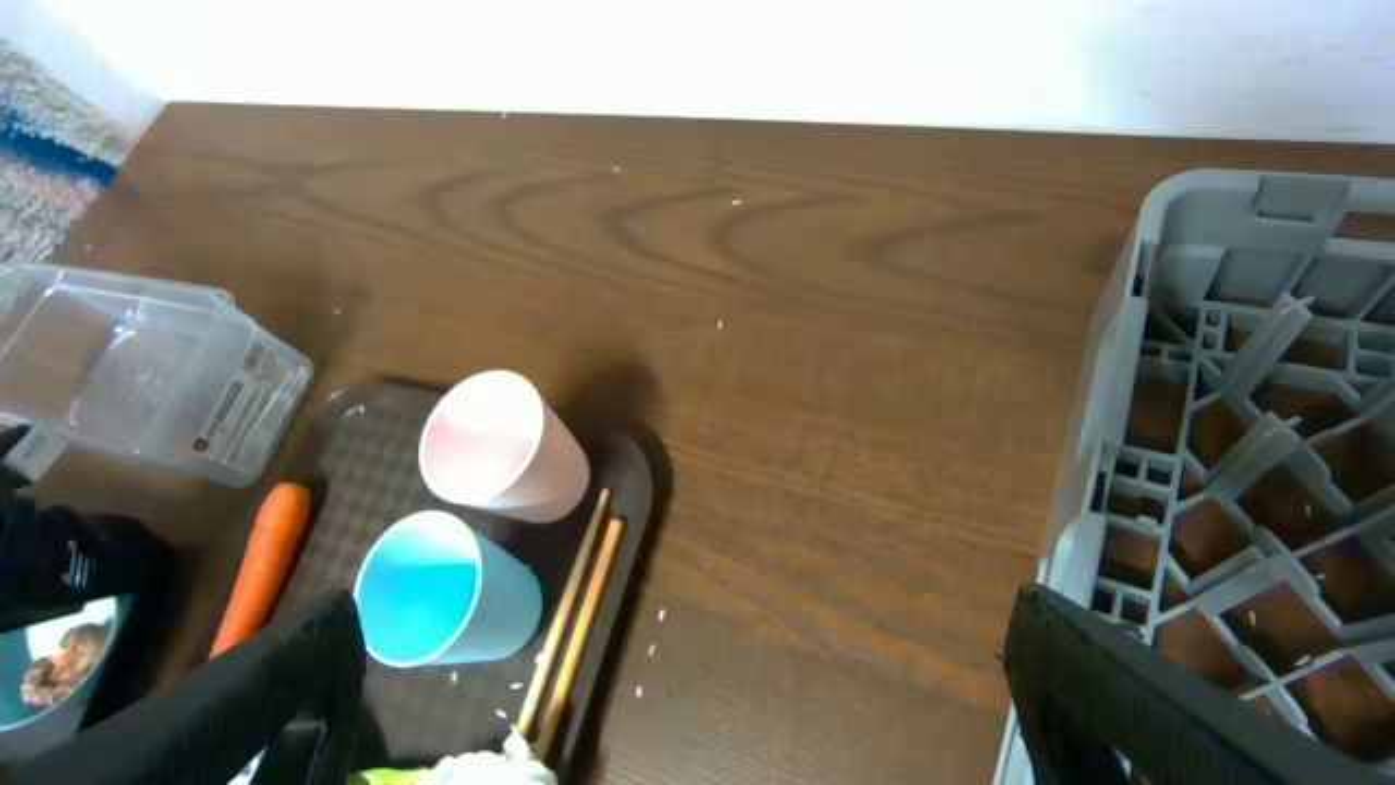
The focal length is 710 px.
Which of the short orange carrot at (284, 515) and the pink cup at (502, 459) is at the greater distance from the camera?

The short orange carrot.

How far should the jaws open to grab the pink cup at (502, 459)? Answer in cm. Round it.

10cm.

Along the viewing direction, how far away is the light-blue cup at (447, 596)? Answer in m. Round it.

0.40m.

